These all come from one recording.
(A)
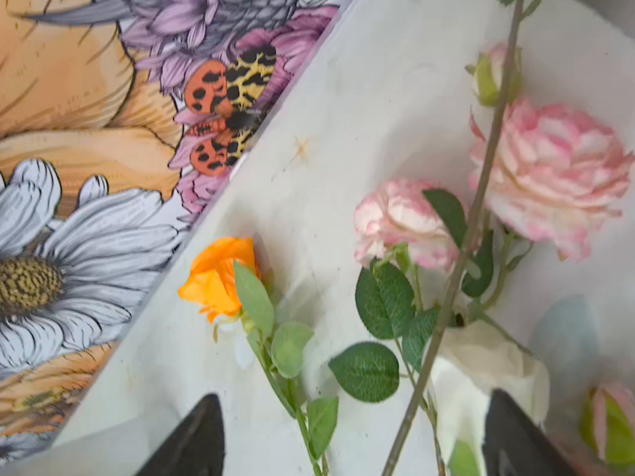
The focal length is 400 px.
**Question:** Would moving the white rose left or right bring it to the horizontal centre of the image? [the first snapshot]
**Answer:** left

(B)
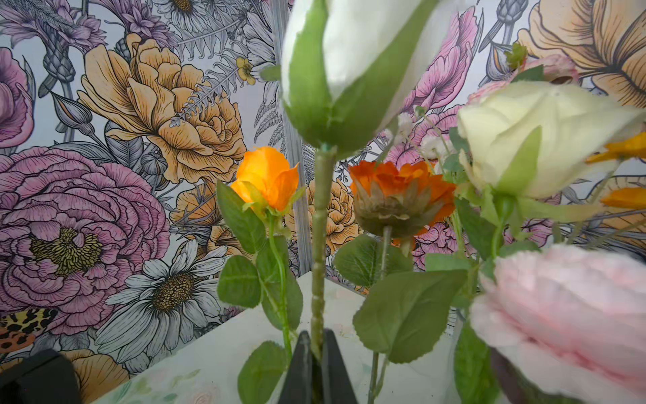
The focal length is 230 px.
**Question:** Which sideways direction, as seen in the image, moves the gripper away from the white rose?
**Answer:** left

